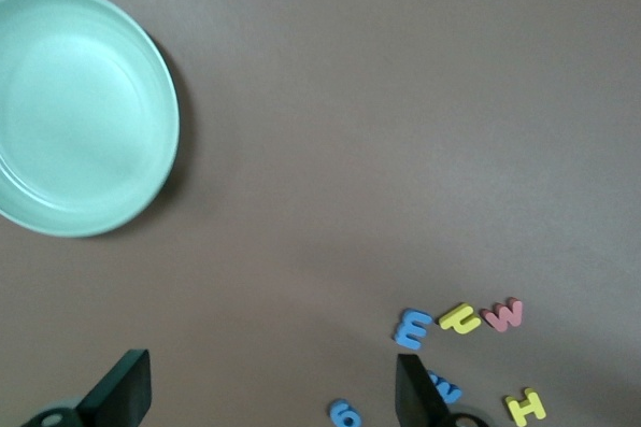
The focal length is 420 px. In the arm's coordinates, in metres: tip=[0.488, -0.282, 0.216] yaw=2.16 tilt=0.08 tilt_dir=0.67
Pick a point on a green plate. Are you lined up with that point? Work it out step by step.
Green plate: at (66, 118)
Where the gripper would land: (287, 243)
Gap right in the picture ≈ -0.189 m
Gap up in the picture ≈ 0.114 m
Picture right, in the arm's axes = (cos(yaw), sin(yaw)) = (cos(2.16), sin(2.16)) = (-0.556, 0.831)
Picture up, in the arm's axes = (-sin(yaw), cos(yaw)) = (-0.831, -0.556)
Move = gap right × picture right + gap up × picture up = -0.189 × (-0.556, 0.831) + 0.114 × (-0.831, -0.556) = (0.010, -0.220) m
New position = tip + move = (0.488, -0.282) + (0.010, -0.220) = (0.498, -0.502) m
Distance to move = √(0.010² + (-0.220)²) = 0.220 m
Lined up (within 0.02 m)? 0.220 ≥ 0.02, so no
